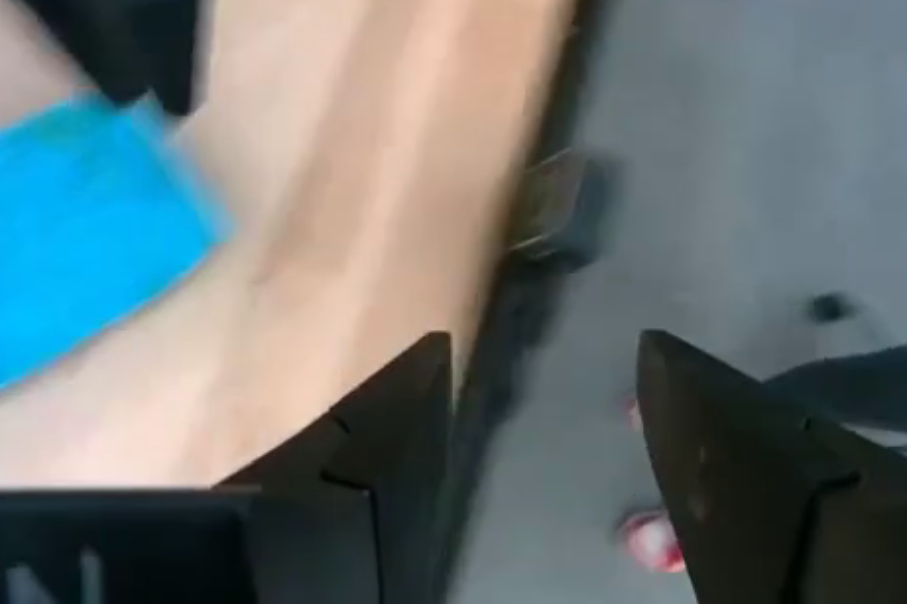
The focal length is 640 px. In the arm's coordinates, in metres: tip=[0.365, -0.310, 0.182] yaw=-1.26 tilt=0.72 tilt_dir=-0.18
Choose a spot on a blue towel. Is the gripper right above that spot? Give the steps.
Blue towel: pixel (16, 241)
Spot straight below the gripper: (345, 407)
Error right in the image ≈ -0.128 m
Error up in the image ≈ 0.059 m
Image right, in the arm's axes = (cos(yaw), sin(yaw)) = (cos(-1.26), sin(-1.26)) = (0.306, -0.952)
Image up, in the arm's axes = (-sin(yaw), cos(yaw)) = (0.952, 0.306)
Move = error right × image right + error up × image up = -0.128 × (0.306, -0.952) + 0.059 × (0.952, 0.306) = (0.017, 0.140) m
Goal = tip + move = (0.365, -0.310) + (0.017, 0.140) = (0.382, -0.170) m
Length of the move = √(0.017² + 0.140²) = 0.141 m
Lined up (within 0.02 m)? 0.141 ≥ 0.02, so no
